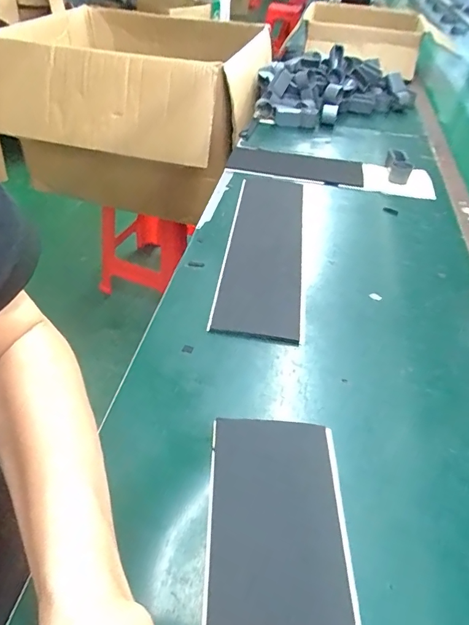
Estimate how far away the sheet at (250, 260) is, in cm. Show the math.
Opposite edges: (277, 179), (253, 336)
Actual size ≈ 23.2 cm
Size in the image = √((277 − 253)² + (336 − 179)²) = 159 px
Focal length ≈ 430 px
Depth = focal length × actual size ÷ size in the image = 430 × 23.2 ÷ 159 = 62.7 cm
